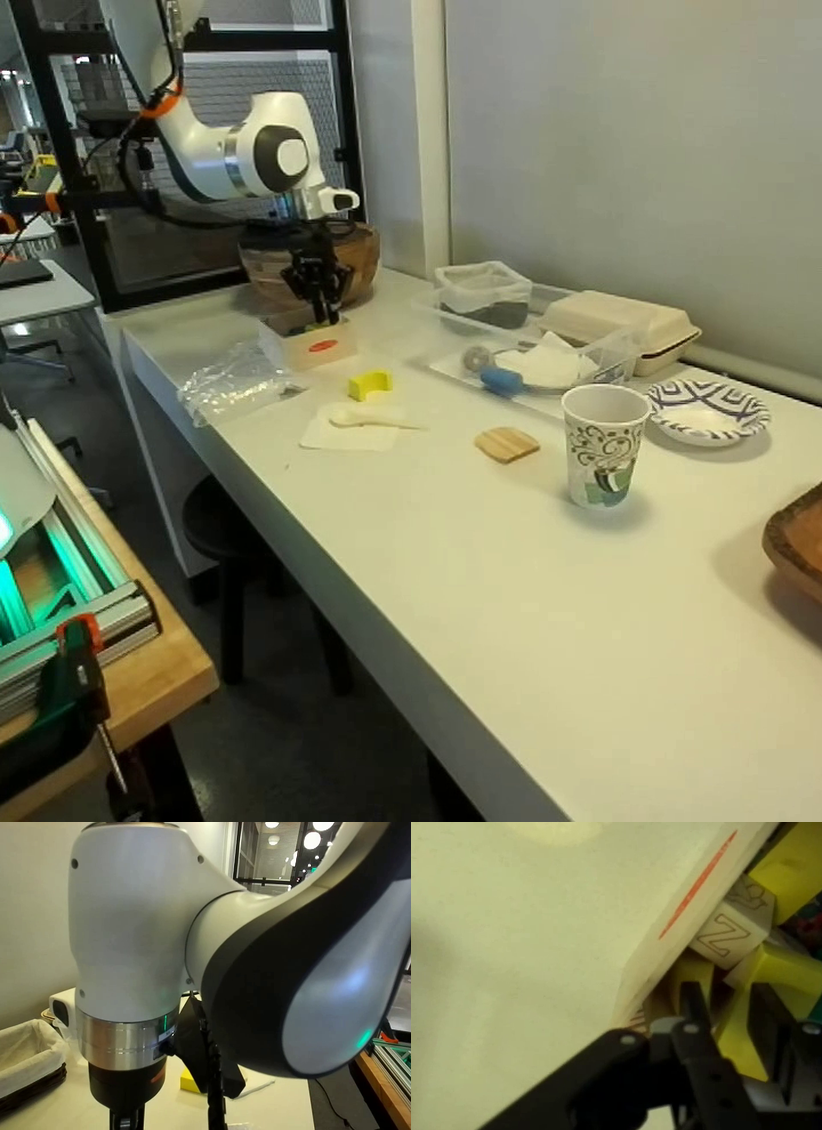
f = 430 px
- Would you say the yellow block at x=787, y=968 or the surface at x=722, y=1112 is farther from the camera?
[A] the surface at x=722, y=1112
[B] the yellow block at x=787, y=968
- B
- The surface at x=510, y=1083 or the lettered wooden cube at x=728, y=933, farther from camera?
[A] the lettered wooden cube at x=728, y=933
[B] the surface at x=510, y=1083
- B
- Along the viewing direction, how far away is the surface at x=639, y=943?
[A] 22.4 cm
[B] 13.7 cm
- A
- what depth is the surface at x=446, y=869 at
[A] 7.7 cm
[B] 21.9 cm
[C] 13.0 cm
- B
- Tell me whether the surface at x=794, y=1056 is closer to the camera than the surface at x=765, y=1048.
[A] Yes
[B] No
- A
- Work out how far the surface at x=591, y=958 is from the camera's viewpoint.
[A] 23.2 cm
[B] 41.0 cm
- A
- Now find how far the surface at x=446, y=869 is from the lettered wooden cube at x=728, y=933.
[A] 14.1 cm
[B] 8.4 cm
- A
